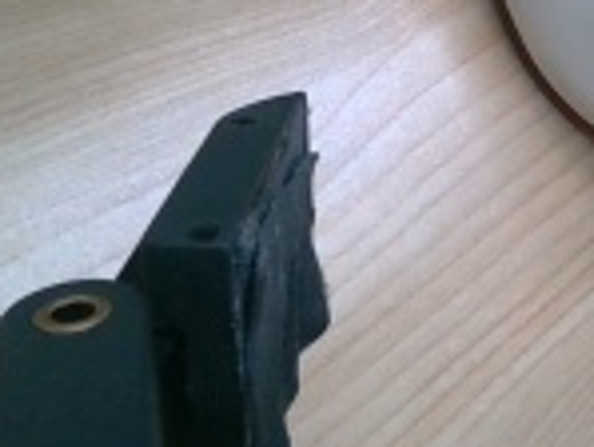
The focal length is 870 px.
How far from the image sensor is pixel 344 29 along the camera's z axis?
0.205 meters

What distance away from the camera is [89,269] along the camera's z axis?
170 mm

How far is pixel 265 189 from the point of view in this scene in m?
0.088

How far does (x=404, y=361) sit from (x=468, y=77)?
0.074 meters

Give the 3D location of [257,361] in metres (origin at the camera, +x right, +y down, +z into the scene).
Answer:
(-0.003, 0.013, 0.083)

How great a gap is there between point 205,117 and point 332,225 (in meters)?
0.035

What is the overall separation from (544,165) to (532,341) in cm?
4.5

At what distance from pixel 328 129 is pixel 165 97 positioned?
0.036 m

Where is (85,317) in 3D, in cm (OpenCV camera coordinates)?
(-1.7, 0.8, 7.7)

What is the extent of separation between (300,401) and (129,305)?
0.101m

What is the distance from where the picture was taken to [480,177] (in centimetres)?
20.2

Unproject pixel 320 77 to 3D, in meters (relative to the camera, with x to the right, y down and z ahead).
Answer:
(0.006, -0.034, 0.199)

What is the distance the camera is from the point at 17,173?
0.172 m

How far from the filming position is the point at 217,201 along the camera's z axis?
8.4cm

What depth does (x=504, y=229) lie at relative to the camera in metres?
0.199

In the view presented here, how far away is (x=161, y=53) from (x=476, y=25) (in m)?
0.082

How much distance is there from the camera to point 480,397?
0.183 m

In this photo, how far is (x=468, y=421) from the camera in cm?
18.1
